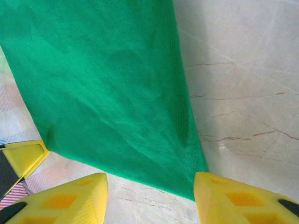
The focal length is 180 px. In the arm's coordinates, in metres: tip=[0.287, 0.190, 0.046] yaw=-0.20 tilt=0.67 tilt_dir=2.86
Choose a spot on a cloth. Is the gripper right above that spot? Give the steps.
Cloth: at (187, 177)
Going straight down, the gripper lands at: (181, 152)
Offset right in the image: about 0.006 m
Offset up in the image: about -0.018 m
Image right, in the arm's axes = (cos(yaw), sin(yaw)) = (cos(-0.20), sin(-0.20)) = (0.980, -0.199)
Image up, in the arm's axes = (-sin(yaw), cos(yaw)) = (0.199, 0.980)
Move = offset right * image right + offset up * image up = 0.006 * (0.980, -0.199) + (-0.018) * (0.199, 0.980) = (0.002, -0.019) m
Goal = tip + move = (0.287, 0.190) + (0.002, -0.019) = (0.289, 0.171) m
Distance to move = sqrt(0.002^2 + (-0.019)^2) = 0.019 m
Lined up (within 0.02 m)? 0.019 < 0.02, so yes
